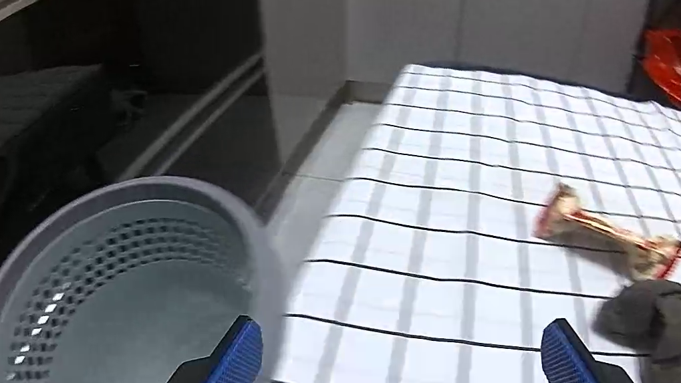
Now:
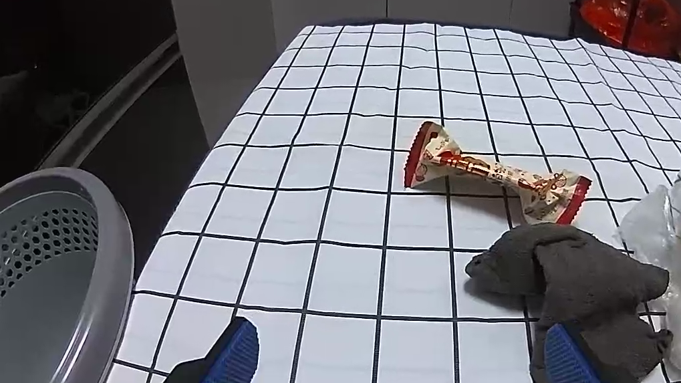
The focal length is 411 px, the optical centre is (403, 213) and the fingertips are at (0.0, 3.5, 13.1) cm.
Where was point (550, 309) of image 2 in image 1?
[662, 347]
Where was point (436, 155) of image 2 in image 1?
[568, 213]
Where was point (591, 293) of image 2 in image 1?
out of view
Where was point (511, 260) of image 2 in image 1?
[633, 307]
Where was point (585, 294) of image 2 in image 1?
out of view
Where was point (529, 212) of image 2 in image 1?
[636, 267]
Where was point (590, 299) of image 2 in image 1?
out of view
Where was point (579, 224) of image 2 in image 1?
[676, 280]
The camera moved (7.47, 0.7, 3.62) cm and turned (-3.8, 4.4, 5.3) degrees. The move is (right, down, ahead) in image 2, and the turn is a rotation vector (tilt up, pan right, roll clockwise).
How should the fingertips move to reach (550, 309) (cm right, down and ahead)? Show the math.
In image 1: (662, 347)
Lens distortion: too large to triangulate
Estimated depth ~ 17.7 cm
Right of the camera ~ 6.8 cm
Down from the camera ~ 4.4 cm
From the fingertips = (right, down, depth) - fingertips = (6.8, 4.4, 17.7) - (0.0, 3.5, 13.1) = (6.8, 0.9, 4.6) cm
Between the fingers? no
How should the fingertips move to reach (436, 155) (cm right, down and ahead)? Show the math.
In image 1: (568, 213)
Lens distortion: too large to triangulate
Estimated depth ~ 25.6 cm
Right of the camera = (x - centre x) * depth / focal length = (436 - 403) * 25.6 / 411 = 2.1 cm
Down from the camera = (y - centre y) * depth / focal length = (155 - 213) * 25.6 / 411 = -3.6 cm
From the fingertips = (right, down, depth) - fingertips = (2.1, -3.6, 25.6) - (0.0, 3.5, 13.1) = (2.1, -7.1, 12.5) cm
Between the fingers? no
